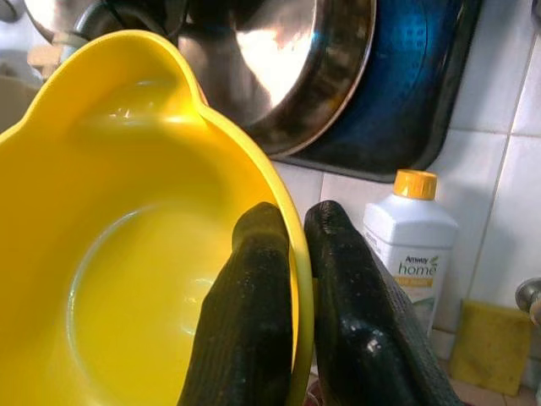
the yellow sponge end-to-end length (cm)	9
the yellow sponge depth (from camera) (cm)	36
